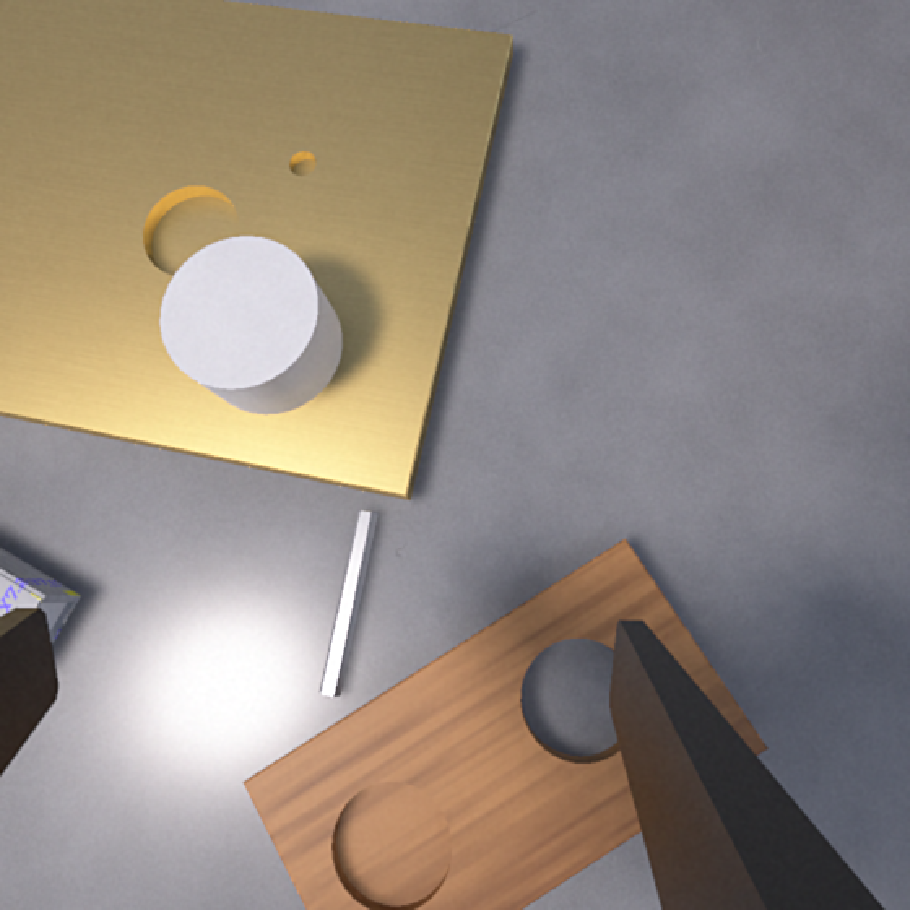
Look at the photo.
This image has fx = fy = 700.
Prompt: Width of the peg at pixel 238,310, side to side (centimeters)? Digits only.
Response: 4.1

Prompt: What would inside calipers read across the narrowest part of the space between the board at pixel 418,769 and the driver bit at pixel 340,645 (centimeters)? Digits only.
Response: 0.5

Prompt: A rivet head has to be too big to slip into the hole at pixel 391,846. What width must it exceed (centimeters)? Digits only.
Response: 3.0

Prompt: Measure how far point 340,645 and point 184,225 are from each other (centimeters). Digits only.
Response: 13.6

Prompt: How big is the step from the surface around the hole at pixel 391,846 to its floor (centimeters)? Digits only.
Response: 0.5

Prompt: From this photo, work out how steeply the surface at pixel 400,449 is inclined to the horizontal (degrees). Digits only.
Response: 0

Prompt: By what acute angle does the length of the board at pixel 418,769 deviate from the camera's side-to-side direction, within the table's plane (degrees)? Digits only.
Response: 32

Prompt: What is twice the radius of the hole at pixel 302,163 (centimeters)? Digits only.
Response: 0.8

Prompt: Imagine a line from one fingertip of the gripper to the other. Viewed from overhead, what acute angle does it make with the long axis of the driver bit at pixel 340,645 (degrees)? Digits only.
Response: 81

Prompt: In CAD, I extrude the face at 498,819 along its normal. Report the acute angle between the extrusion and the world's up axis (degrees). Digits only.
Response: 0

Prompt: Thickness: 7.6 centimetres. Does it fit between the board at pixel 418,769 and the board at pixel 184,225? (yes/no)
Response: no

